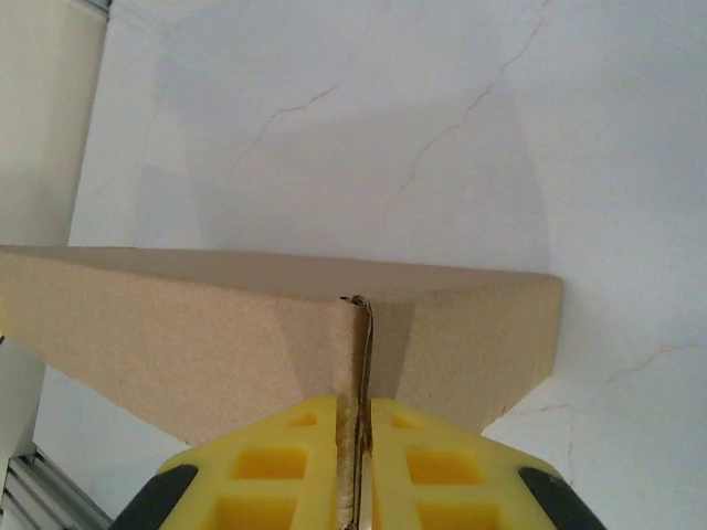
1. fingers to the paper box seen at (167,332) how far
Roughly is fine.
Straight-line range from the fingertips to the paper box seen at (167,332): 0.07 metres.
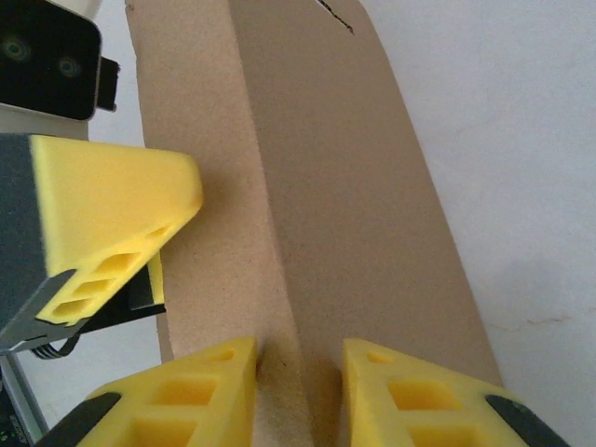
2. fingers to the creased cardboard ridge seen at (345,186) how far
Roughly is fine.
Straight-line range from the fingertips to the creased cardboard ridge seen at (345,186): 0.06 metres.
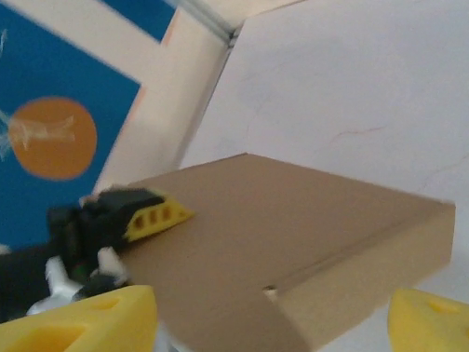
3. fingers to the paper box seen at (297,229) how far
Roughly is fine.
Straight-line range from the fingertips to the paper box seen at (297,229): 0.15 metres.
